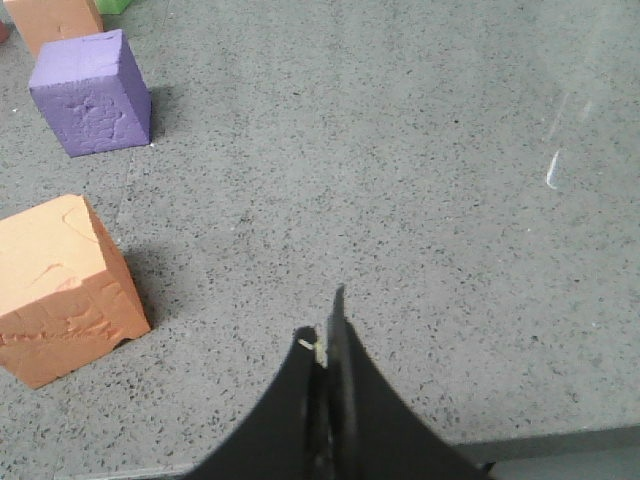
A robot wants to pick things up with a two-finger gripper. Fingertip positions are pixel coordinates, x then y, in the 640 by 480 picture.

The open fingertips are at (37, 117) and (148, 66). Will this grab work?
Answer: Yes

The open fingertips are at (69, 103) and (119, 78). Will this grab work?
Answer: No

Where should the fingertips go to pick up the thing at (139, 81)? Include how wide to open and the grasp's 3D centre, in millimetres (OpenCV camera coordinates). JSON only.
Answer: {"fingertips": [[34, 118], [156, 78]], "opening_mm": 88, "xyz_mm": [-159, -94, 358]}

